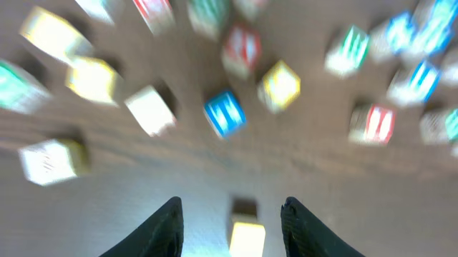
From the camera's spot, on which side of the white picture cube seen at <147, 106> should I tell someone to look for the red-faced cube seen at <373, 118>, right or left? right
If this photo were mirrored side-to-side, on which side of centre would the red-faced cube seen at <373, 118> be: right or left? left
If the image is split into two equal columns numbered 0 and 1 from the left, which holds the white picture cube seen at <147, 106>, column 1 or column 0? column 0
